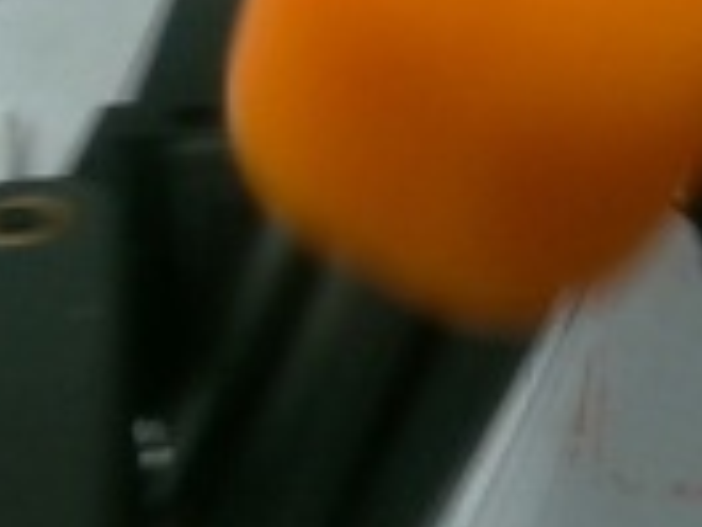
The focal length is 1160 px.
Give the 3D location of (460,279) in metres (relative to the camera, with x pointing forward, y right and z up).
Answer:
(0.072, 0.007, -0.001)

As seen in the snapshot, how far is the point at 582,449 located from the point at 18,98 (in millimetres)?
114

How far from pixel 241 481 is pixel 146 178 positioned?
0.023m

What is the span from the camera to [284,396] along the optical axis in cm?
8.0

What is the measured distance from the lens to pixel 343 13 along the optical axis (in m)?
0.064

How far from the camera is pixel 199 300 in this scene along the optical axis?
85 millimetres

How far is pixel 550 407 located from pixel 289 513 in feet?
0.325

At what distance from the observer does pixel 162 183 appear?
3.30 inches

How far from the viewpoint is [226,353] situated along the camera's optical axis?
3.28 inches

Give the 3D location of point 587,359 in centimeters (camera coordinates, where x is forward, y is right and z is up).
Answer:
(17.7, 3.6, -1.4)

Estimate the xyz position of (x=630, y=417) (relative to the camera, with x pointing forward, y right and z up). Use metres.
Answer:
(0.174, 0.042, -0.023)

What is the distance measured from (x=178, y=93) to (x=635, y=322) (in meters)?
0.108

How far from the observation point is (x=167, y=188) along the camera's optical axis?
84 mm

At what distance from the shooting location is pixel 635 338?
6.94 inches

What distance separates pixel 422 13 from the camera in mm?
62

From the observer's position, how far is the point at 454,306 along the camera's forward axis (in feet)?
0.243
